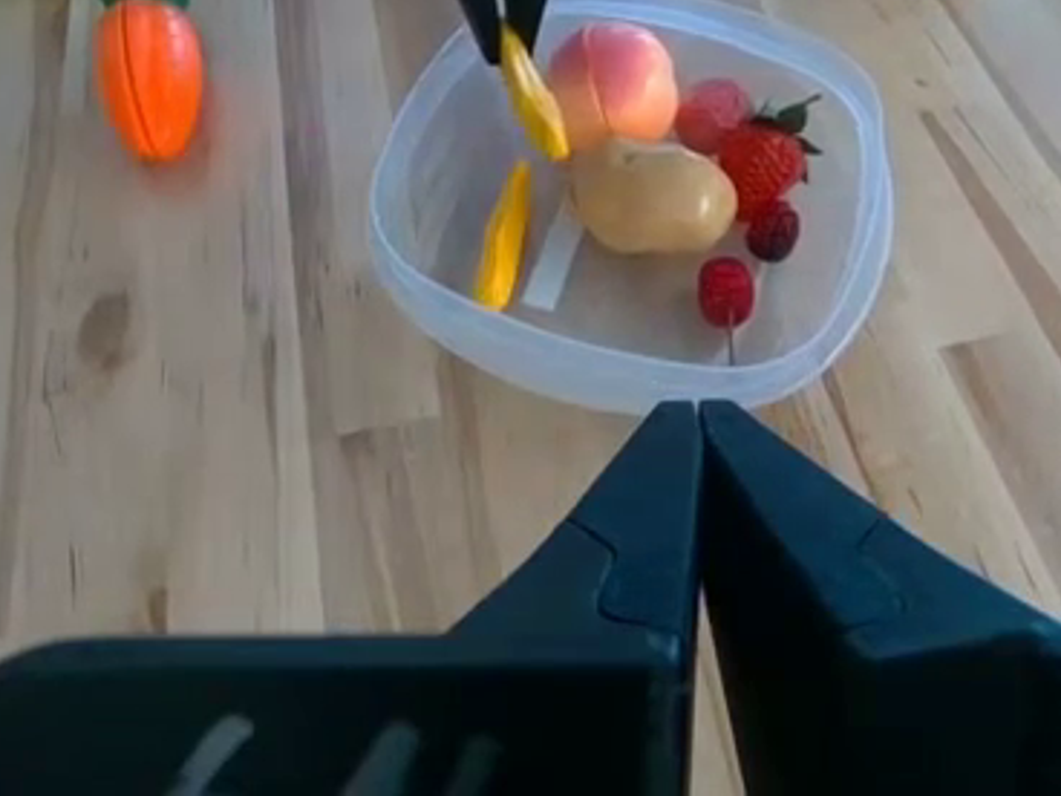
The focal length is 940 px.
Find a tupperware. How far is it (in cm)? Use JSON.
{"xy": [615, 361], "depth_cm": 30.7}
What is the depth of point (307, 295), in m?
0.342
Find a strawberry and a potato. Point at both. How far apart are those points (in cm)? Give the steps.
Strawberry: at (719, 108), depth ≈ 37.6 cm
Potato: at (653, 194), depth ≈ 34.0 cm
Difference across the image ≈ 4.7 cm
Depth difference = 37.6 - 34.0 = 3.6 cm
Distance = √(difference across the image² + depth difference²) = √(4.7² + 3.6²) = 5.9 cm
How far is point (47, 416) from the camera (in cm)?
30.8
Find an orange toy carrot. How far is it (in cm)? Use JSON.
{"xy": [148, 47], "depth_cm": 35.5}
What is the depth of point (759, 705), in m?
0.078
